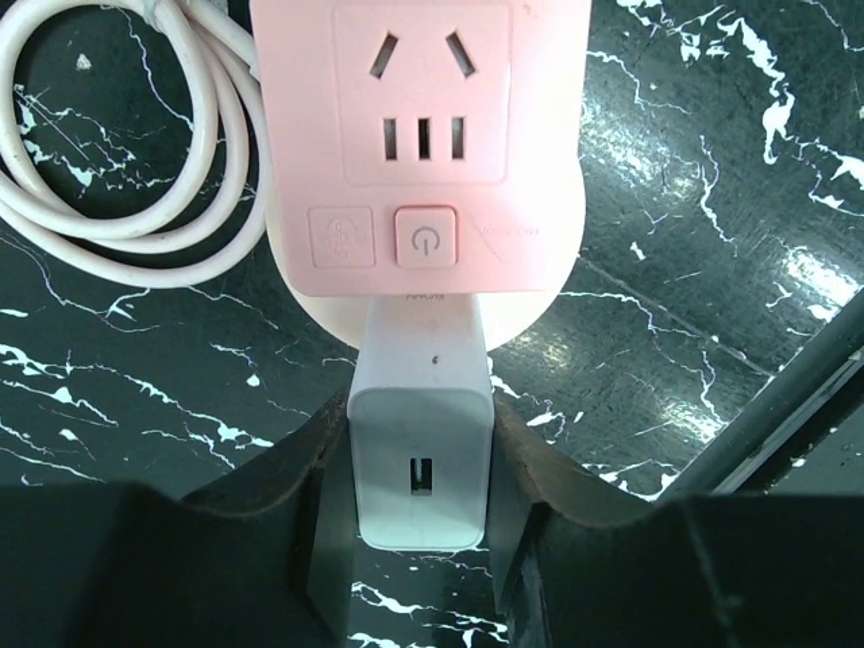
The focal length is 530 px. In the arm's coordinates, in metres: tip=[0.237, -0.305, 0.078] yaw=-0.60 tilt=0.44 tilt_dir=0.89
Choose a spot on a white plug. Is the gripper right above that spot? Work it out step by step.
White plug: pixel (421, 411)
Spot straight below the gripper: (427, 397)
Offset right in the image ≈ -0.002 m
Offset up in the image ≈ 0.017 m (measured in the arm's xy plane; from this camera angle, the point appears below the landing spot)
Image right, in the arm's axes = (cos(yaw), sin(yaw)) = (cos(-0.60), sin(-0.60)) = (0.825, -0.565)
Image up, in the arm's axes = (-sin(yaw), cos(yaw)) = (0.565, 0.825)
Move = offset right · image right + offset up · image up = -0.002 · (0.825, -0.565) + 0.017 · (0.565, 0.825) = (0.008, 0.015) m
New position = tip + move = (0.237, -0.305) + (0.008, 0.015) = (0.245, -0.290) m
Distance to move = √(0.008² + 0.015²) = 0.017 m
Lined up (within 0.02 m)? 0.017 < 0.02, so yes
